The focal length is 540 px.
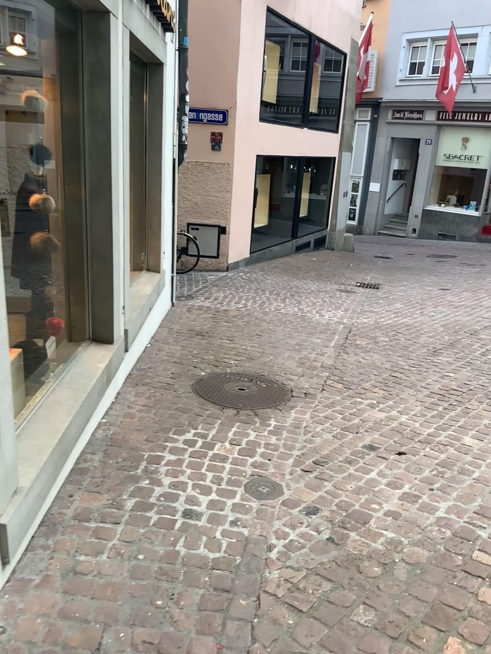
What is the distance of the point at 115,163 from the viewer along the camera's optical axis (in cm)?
329

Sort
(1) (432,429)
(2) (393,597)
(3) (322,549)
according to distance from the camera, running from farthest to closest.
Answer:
(1) (432,429) > (3) (322,549) > (2) (393,597)

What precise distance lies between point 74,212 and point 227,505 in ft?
6.35

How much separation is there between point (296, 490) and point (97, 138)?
2237mm

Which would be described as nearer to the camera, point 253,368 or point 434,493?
point 434,493

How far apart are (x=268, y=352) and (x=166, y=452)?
6.61ft

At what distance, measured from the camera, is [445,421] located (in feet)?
11.3

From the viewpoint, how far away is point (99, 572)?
2020mm

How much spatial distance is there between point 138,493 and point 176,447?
19.7 inches

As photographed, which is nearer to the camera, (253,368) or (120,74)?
(120,74)

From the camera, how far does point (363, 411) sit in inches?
143

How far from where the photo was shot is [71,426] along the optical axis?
2586 millimetres

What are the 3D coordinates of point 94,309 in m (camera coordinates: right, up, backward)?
(-0.95, 0.07, -3.45)

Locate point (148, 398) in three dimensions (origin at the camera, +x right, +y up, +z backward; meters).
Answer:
(-0.64, -0.53, -3.64)

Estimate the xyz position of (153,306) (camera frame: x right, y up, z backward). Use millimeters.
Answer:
(-816, 119, -4871)

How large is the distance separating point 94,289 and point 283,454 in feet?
5.07

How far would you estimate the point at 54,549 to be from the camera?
213cm

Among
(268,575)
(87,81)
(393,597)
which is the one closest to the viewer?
(393,597)

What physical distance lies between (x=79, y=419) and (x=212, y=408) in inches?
41.8

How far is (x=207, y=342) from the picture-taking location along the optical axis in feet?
16.2

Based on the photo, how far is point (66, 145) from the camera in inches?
124

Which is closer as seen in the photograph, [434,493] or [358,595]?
[358,595]

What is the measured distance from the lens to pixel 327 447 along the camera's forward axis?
10.2 feet
